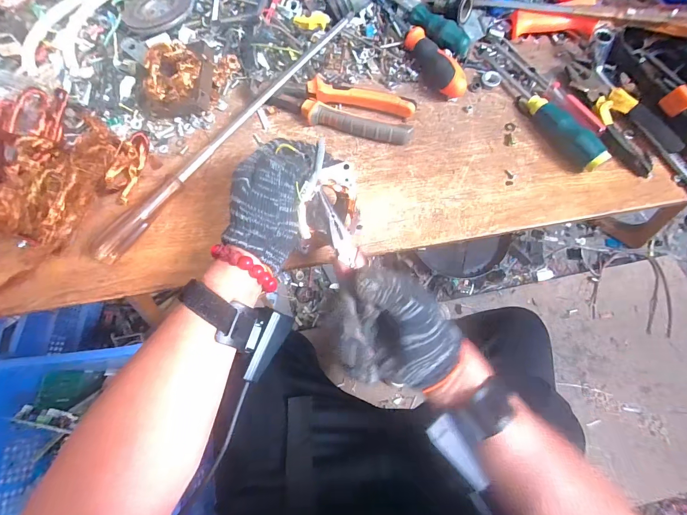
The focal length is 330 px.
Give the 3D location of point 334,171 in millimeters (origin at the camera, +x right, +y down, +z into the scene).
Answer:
(-8, -81, 307)

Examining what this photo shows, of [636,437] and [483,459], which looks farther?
[636,437]

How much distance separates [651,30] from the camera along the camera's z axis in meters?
0.384

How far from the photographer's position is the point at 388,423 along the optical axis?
1.391ft

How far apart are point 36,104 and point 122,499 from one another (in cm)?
42.7

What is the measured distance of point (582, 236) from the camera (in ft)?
3.751

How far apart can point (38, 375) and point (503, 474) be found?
3.115 feet

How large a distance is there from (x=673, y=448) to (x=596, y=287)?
0.481 meters

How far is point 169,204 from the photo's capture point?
37.0cm

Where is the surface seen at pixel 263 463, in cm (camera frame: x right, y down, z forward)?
(-9.9, 25.7, 40.9)

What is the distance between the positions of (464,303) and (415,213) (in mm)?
756

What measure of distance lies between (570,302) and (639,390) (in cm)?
30.5

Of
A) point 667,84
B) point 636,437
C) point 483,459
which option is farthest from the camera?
point 636,437

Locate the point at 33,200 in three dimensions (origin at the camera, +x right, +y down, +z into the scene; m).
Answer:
(-0.316, -0.058, 0.334)

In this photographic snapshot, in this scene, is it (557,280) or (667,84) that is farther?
(557,280)

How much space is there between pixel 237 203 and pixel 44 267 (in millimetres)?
251

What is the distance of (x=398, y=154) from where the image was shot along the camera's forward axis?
38.6 cm

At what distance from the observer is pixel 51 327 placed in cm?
84.1

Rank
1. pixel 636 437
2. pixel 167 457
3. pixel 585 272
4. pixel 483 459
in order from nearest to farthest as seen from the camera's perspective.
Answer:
pixel 167 457, pixel 483 459, pixel 636 437, pixel 585 272

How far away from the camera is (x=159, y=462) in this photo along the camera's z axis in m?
0.226

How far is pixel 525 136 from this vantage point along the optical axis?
0.385 m

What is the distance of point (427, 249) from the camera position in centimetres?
106.2
